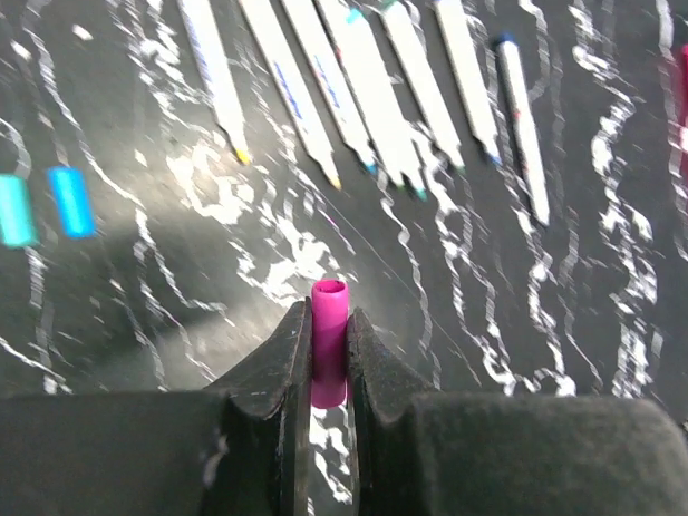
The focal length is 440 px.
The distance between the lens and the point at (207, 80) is 8.4 inches.
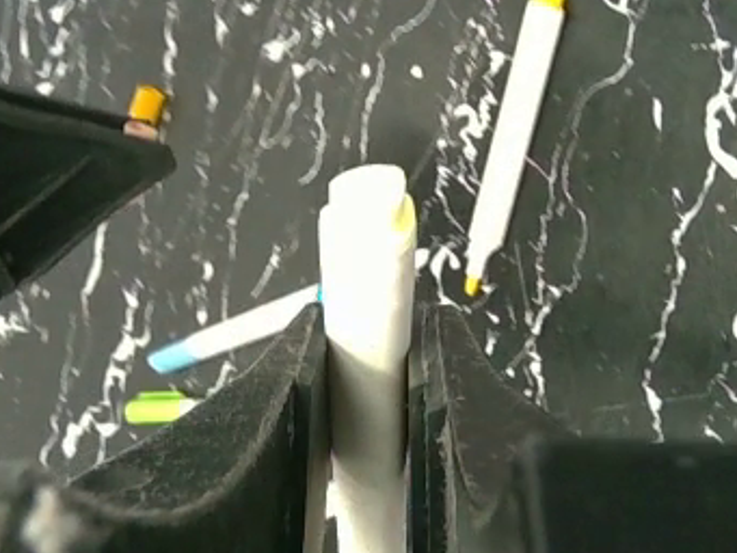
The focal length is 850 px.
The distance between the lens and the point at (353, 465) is 5.6 inches.
